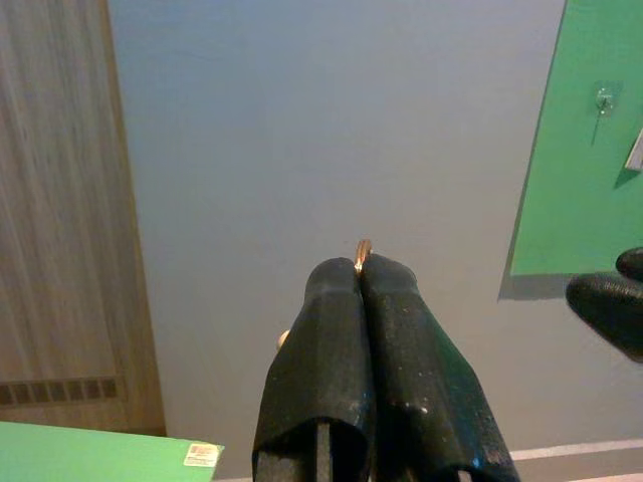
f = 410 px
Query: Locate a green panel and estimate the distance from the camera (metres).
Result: (x=582, y=140), 0.592 meters
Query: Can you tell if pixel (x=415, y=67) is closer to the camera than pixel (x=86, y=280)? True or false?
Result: true
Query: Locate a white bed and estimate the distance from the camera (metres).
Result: white bed not visible
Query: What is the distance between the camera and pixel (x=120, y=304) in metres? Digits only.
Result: 0.743
